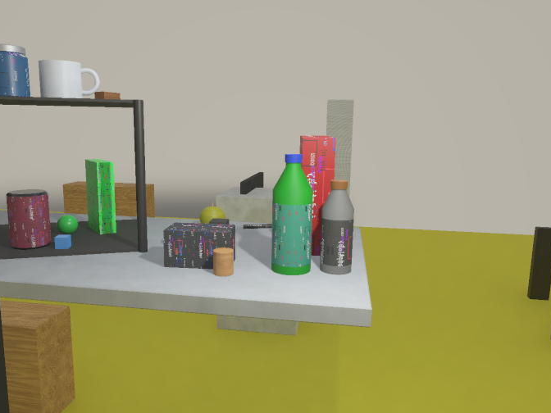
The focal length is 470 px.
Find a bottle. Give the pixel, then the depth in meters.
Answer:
(292,220), 0.780 meters

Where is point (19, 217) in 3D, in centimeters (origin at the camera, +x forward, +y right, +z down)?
(88.5, -49.2, 2.1)

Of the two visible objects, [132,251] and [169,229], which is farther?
[132,251]

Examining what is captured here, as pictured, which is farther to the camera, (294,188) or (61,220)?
(61,220)

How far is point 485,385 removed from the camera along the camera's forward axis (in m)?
2.144

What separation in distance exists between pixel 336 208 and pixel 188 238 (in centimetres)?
26.2

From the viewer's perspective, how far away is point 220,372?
2.199 m

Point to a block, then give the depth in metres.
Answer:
[62, 242], 0.909 metres

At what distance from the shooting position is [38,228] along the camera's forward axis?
90.3 cm

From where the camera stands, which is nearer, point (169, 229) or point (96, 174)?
point (169, 229)

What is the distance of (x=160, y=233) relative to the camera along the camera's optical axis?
1077mm

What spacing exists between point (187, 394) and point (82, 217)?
110.6 cm

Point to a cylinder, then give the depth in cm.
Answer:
(223, 261), 77.9 cm

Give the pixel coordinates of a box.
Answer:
(101,196)

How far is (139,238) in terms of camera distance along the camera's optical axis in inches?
35.96

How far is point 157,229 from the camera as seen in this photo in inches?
44.00

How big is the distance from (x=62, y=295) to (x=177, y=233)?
8.13 inches

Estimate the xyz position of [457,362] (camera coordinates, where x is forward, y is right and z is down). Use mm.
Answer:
(2347, 910, 781)

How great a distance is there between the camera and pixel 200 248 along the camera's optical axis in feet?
2.679

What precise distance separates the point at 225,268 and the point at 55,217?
68.6cm

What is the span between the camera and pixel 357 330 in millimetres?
2686
